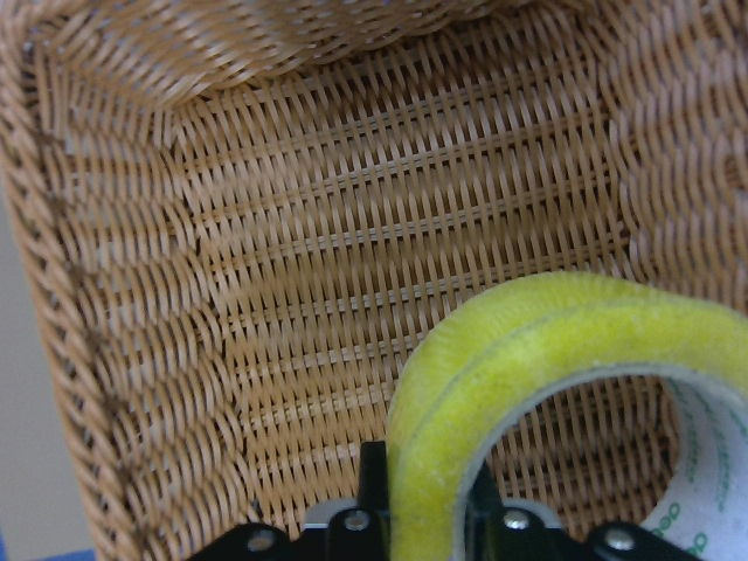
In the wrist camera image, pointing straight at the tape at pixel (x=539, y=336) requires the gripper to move up.
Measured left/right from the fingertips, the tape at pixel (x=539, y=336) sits 2.5 centimetres to the right.
